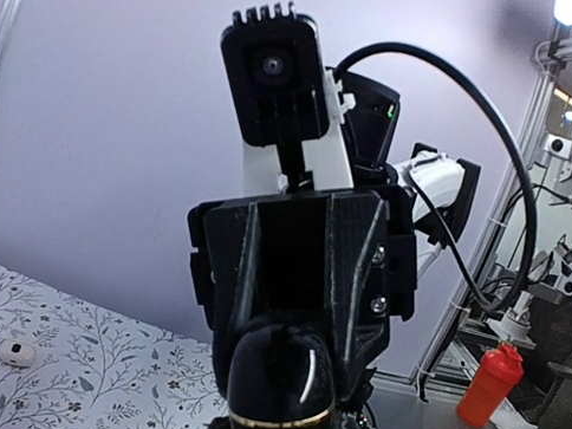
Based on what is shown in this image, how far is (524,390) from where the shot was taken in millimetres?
1620

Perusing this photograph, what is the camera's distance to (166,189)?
688 millimetres

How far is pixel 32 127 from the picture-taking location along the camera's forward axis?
65.4 centimetres

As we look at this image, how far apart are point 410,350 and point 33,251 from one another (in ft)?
2.626

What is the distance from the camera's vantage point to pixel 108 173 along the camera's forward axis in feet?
2.223

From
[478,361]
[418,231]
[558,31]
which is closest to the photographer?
[418,231]

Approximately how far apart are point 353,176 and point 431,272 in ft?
1.890

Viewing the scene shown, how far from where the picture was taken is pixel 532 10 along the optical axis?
2.047 ft

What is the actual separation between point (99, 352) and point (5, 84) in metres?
0.547

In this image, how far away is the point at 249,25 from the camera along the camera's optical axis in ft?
0.451

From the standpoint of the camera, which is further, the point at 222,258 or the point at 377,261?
the point at 377,261

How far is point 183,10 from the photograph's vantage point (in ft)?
2.040

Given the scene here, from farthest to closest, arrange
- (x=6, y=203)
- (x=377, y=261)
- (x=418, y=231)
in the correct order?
(x=6, y=203) > (x=418, y=231) > (x=377, y=261)

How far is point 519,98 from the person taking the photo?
66.3cm

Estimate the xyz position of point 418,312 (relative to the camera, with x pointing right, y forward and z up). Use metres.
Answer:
(0.266, 0.758, -0.194)

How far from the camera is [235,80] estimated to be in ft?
0.480

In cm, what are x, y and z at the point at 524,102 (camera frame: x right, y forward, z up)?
(45.7, 66.5, 22.0)

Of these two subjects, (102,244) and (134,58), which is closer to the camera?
(134,58)

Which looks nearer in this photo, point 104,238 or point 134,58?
point 134,58

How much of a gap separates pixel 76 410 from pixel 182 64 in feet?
1.832

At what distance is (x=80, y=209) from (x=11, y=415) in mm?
414

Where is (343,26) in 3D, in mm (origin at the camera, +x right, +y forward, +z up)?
(98, 635, 322)

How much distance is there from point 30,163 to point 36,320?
0.307 meters
